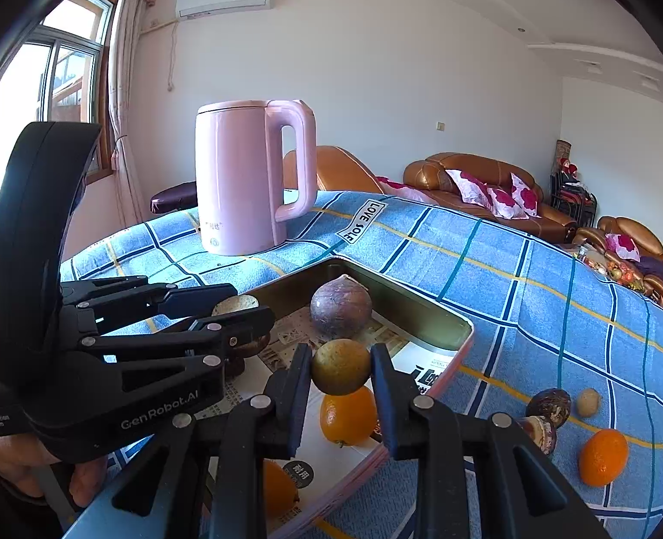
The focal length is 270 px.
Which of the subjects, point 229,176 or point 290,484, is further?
point 229,176

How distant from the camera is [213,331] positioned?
0.11 m

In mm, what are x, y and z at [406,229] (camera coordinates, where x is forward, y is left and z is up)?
(361, -105, 57)

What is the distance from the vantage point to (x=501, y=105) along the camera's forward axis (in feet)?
7.33

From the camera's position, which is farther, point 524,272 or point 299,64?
point 299,64

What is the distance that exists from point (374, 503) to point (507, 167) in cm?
331.0

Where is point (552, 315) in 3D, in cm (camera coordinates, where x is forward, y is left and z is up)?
(21.7, -24.8, -4.8)

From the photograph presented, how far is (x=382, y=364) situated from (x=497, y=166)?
10.242 ft

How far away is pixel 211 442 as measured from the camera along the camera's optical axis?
0.196 feet

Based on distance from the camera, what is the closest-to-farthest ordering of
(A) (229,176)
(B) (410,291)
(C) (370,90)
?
(B) (410,291)
(A) (229,176)
(C) (370,90)

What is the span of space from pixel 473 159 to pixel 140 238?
286.1cm

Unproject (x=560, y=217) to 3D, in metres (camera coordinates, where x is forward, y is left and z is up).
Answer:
(2.223, -2.709, 0.668)

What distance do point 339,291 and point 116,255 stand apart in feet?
1.20

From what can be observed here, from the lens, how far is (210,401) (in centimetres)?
8.3

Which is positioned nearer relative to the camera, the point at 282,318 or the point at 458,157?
the point at 282,318

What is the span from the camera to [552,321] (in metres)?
0.21

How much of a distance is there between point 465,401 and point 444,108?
112.61 inches

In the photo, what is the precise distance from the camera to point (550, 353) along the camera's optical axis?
18.7cm

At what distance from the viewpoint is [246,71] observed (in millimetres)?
1629

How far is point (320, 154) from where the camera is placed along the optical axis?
1202 millimetres

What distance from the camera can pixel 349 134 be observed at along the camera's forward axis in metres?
2.13

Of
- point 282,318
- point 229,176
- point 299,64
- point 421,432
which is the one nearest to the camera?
point 421,432

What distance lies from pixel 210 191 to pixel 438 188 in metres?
2.18
